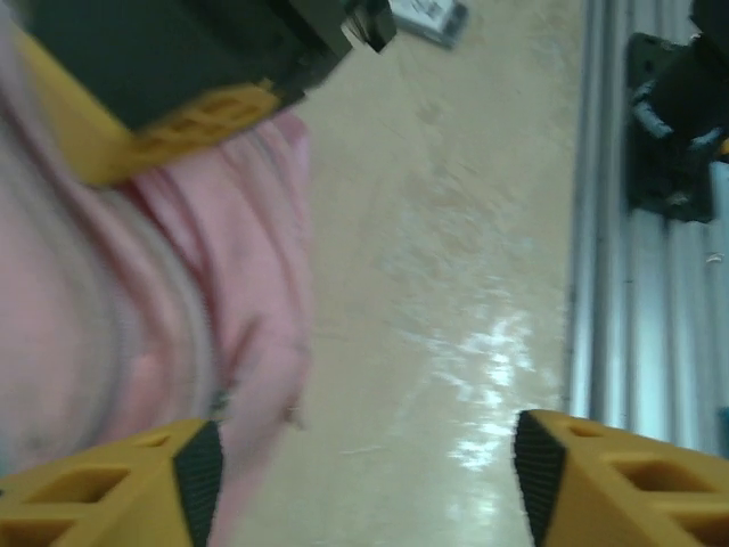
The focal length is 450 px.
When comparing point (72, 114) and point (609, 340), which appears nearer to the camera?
point (72, 114)

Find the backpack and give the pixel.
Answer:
(137,308)

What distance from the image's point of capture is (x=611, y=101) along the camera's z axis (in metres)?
0.394

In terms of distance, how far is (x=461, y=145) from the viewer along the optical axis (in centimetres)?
34.9

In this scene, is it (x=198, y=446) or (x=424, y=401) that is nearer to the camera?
(x=198, y=446)

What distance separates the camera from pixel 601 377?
289 mm

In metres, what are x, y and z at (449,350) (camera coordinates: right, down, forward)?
(0.056, 0.048, 0.281)

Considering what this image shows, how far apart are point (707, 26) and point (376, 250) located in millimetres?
259

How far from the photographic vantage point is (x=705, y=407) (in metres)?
0.291

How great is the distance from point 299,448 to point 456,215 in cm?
18.8

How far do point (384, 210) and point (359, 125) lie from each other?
76 mm

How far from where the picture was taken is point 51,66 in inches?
3.73

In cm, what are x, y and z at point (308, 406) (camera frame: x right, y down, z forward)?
(-3.0, 7.6, 25.6)

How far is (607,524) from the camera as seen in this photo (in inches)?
2.40

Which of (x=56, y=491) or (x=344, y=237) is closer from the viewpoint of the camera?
(x=56, y=491)

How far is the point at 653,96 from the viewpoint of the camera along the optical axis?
350 mm

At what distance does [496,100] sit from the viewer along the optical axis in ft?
1.230

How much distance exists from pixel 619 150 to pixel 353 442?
1.046 feet
